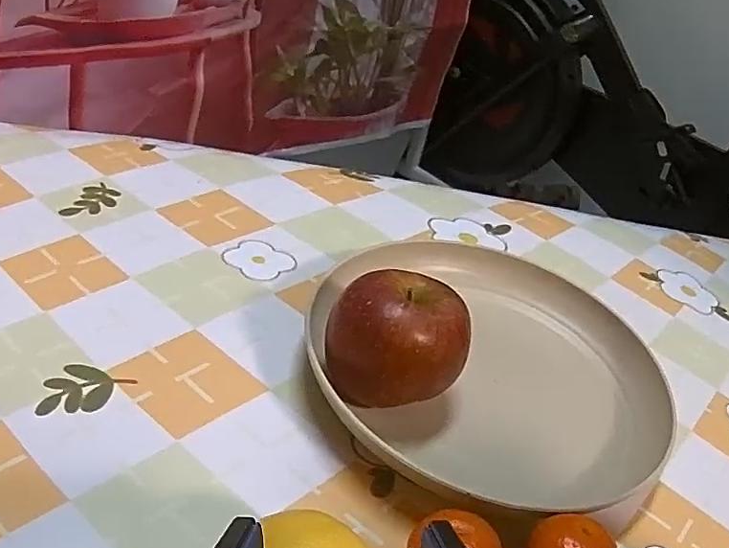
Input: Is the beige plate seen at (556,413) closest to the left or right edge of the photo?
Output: Right.
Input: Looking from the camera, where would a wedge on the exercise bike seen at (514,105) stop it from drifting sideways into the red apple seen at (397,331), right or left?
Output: Left.
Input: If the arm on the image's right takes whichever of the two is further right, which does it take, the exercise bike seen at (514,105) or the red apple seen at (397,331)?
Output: The exercise bike.
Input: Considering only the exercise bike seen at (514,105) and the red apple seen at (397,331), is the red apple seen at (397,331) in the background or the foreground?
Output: The foreground.
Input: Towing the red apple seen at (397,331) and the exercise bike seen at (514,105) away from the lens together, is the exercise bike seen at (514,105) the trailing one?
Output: No.
